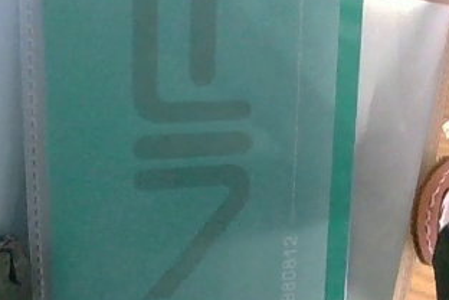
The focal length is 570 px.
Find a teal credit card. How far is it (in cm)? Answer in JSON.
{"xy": [202, 90], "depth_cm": 9.4}
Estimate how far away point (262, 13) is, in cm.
9.6
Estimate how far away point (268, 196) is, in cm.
10.2
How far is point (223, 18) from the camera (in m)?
0.09
